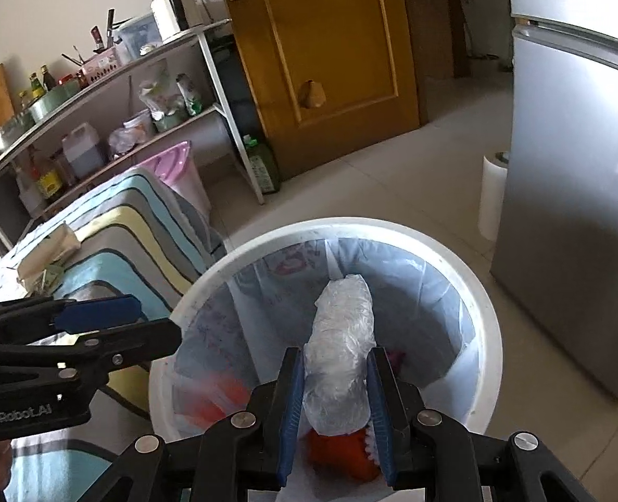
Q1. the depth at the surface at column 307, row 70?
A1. About 1141 millimeters

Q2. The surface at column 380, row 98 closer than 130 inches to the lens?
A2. Yes

